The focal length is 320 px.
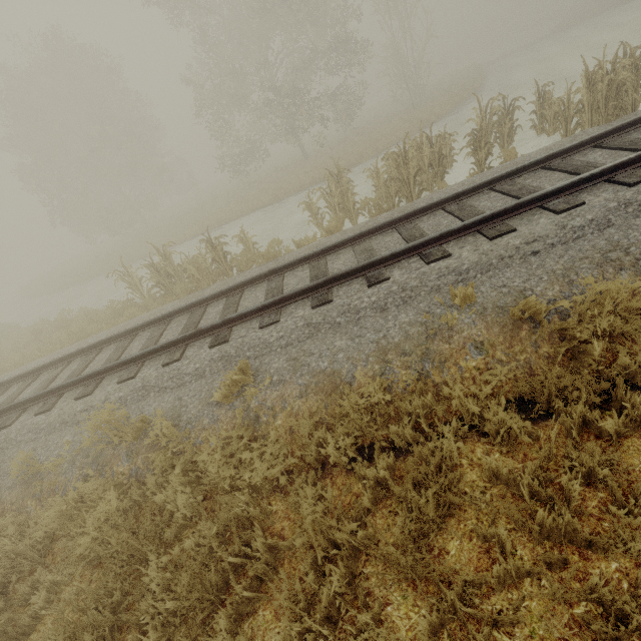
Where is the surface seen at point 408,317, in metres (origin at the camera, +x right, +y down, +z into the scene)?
(1.22, -0.03, 4.45)

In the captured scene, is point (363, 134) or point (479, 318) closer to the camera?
point (479, 318)

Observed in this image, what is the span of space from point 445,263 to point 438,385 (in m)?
2.05

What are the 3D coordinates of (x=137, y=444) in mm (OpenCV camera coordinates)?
(-2678, 1812, 4695)

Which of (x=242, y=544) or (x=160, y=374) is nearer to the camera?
(x=242, y=544)

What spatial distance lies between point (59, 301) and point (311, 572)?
1020 inches

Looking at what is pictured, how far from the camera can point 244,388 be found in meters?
4.66

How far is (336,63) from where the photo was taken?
21.6 metres

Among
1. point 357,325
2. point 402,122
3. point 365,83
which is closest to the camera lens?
point 357,325

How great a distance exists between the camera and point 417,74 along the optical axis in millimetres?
25000

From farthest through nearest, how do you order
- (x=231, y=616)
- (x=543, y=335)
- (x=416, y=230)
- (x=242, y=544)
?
(x=416, y=230), (x=543, y=335), (x=242, y=544), (x=231, y=616)

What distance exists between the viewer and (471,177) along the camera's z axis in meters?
7.89

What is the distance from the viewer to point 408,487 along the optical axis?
2715 mm

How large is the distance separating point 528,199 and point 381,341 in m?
3.36

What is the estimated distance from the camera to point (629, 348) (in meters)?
3.40

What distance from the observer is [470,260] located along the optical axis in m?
4.76

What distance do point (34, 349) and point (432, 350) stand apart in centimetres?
1426

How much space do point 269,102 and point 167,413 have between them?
2115cm

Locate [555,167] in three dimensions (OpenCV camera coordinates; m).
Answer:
(4.37, -2.84, 5.96)

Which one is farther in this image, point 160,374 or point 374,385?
point 160,374

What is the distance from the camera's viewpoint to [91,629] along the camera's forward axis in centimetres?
298

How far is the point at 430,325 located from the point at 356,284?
5.51 feet

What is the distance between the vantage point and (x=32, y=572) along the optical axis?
4.21m
